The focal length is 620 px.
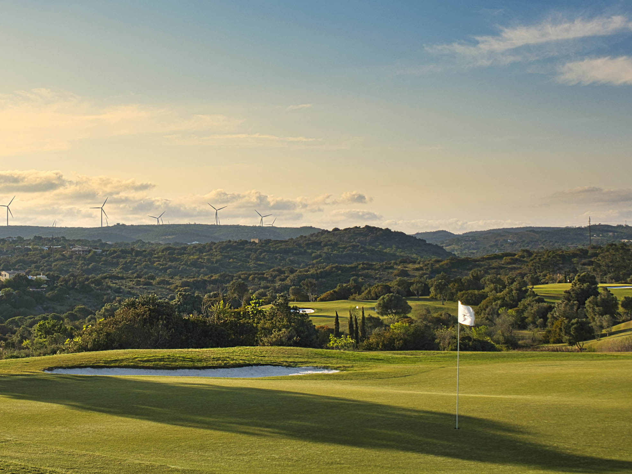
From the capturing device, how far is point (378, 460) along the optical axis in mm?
13904

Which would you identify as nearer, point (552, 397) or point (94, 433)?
point (94, 433)

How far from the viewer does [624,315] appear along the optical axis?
85074 mm

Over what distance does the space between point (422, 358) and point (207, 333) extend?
2462 cm

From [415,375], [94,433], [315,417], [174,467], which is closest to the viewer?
[174,467]

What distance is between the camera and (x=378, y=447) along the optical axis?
49.3 ft

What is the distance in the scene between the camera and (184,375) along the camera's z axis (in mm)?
29352

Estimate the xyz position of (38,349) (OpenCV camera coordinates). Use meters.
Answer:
(-24.19, 9.89, 50.74)

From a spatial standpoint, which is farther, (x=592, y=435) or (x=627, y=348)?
(x=627, y=348)

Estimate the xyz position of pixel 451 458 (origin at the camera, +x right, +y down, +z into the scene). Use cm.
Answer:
(298, 503, 1445)

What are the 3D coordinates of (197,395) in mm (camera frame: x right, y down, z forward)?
(-4176, 5593, 21153)

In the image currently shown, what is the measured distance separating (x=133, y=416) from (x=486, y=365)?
19230mm

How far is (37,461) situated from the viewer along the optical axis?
11633mm

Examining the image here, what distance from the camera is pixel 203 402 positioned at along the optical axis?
19986 millimetres

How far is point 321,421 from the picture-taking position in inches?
690

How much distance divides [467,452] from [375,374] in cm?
1449

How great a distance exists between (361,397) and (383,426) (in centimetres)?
438

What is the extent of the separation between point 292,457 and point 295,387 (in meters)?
10.3

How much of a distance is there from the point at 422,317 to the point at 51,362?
5826cm

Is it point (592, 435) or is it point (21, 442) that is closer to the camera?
point (21, 442)

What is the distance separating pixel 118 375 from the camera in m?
29.6

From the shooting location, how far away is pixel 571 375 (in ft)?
85.5

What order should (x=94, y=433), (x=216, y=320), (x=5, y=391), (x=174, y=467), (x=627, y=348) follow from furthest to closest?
(x=216, y=320) > (x=627, y=348) > (x=5, y=391) > (x=94, y=433) > (x=174, y=467)
